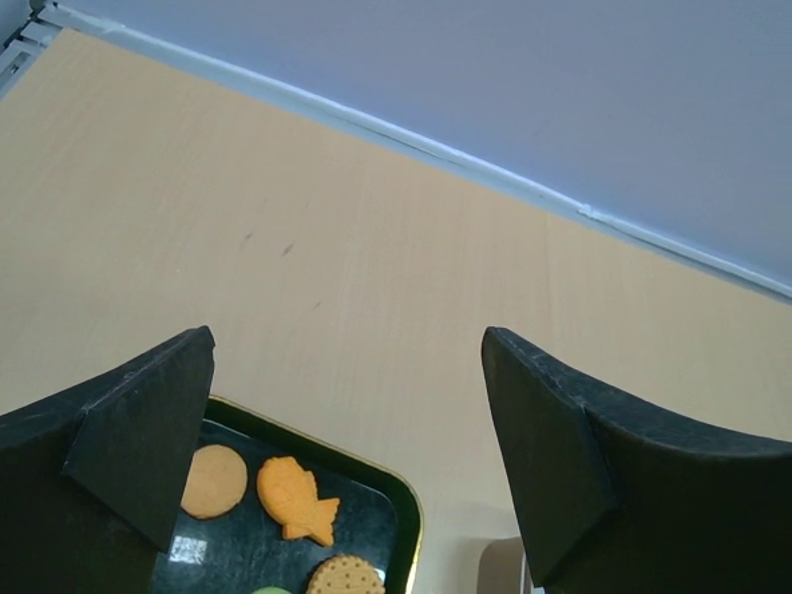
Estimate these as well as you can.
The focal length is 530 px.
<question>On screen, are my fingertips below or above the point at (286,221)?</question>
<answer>Below.</answer>
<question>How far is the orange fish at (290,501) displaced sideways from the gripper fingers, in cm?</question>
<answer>Left by 4.1cm.</answer>
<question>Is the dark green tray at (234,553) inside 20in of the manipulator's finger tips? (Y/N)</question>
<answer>Y.</answer>
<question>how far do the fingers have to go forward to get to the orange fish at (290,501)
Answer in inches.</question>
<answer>0.5in.</answer>
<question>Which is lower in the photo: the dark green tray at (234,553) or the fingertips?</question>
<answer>The dark green tray at (234,553).</answer>
